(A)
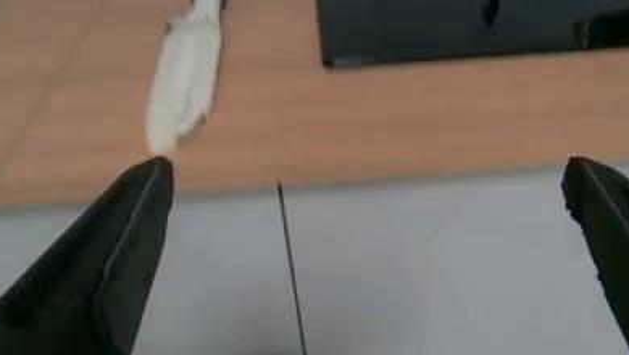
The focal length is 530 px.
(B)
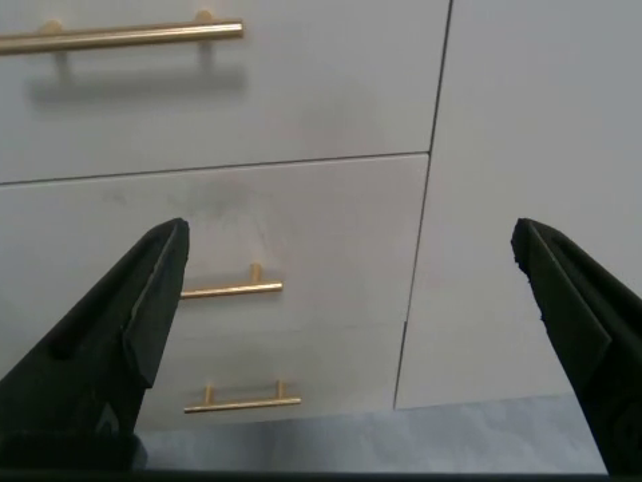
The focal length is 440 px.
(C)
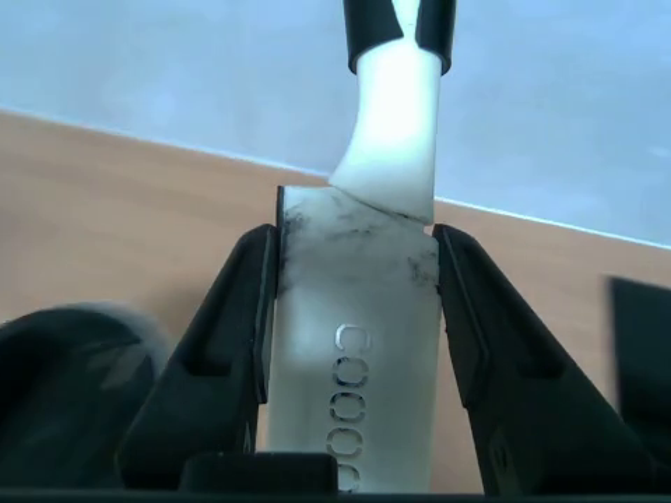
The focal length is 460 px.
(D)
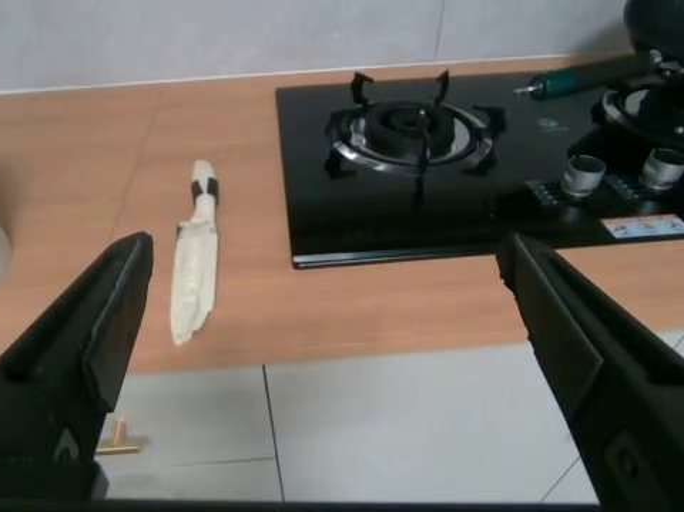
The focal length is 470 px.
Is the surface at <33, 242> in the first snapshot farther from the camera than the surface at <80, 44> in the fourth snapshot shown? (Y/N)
N
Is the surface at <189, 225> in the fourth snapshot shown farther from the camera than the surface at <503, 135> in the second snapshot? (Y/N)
Y
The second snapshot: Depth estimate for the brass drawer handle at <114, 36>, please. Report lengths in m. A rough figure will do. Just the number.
0.25
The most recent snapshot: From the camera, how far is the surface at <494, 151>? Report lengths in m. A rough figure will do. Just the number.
0.55
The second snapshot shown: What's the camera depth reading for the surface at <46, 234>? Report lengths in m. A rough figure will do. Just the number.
0.37
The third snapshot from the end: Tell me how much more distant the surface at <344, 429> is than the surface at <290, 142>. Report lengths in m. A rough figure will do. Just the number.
0.36
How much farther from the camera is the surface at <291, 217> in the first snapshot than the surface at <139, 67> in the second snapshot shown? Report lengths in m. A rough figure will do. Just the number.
0.08
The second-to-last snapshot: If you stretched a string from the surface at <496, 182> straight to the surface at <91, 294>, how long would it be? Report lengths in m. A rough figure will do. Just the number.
0.49
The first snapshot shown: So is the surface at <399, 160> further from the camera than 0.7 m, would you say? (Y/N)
N
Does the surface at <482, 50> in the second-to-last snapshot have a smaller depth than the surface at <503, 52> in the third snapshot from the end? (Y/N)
N
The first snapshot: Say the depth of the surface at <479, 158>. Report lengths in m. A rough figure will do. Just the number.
0.31
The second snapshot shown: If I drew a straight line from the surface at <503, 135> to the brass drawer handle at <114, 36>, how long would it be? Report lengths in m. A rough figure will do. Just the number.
0.28
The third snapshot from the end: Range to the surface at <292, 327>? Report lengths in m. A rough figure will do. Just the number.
0.51
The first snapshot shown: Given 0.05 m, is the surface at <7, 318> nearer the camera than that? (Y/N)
N
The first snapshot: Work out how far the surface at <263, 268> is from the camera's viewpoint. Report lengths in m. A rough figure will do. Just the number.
0.40
